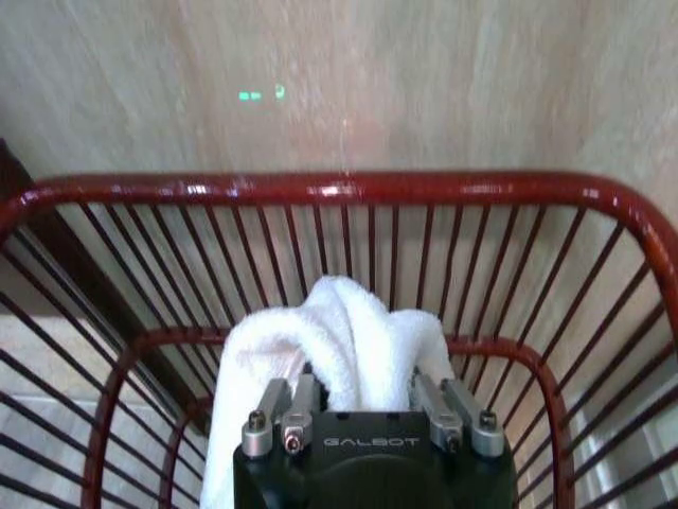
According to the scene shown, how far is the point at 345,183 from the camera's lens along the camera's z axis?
204 mm

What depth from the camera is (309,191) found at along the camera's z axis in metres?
0.206
